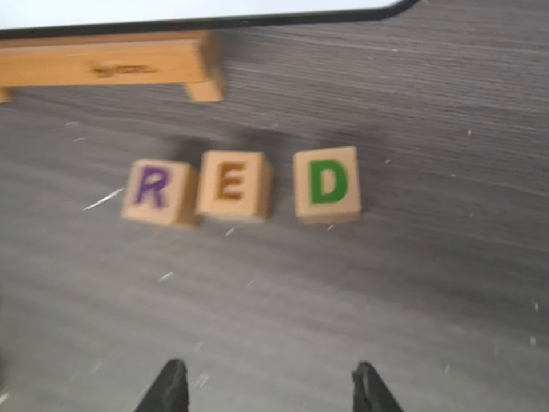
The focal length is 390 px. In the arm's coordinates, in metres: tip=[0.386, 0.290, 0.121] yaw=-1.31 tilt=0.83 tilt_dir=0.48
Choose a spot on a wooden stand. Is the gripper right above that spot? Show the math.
Wooden stand: pixel (139, 58)
Spot straight below the gripper: (339, 341)
Error right in the picture ≈ -0.086 m
Error up in the picture ≈ 0.123 m
Picture right, in the arm's axes = (cos(yaw), sin(yaw)) = (cos(-1.31), sin(-1.31)) = (0.258, -0.966)
Picture up, in the arm's axes = (-sin(yaw), cos(yaw)) = (0.966, 0.258)
Move = error right × picture right + error up × picture up = -0.086 × (0.258, -0.966) + 0.123 × (0.966, 0.258) = (0.097, 0.115) m
New position = tip + move = (0.386, 0.290) + (0.097, 0.115) = (0.483, 0.405) m
Distance to move = √(0.097² + 0.115²) = 0.150 m
Lined up (within 0.02 m)? 0.150 ≥ 0.02, so no
